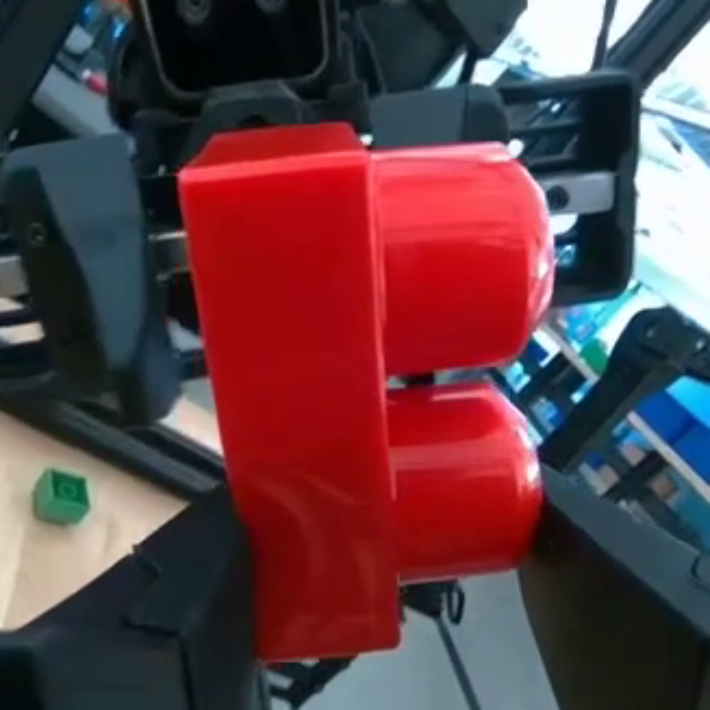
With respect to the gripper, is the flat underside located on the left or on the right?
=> left
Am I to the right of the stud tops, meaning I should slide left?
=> No.
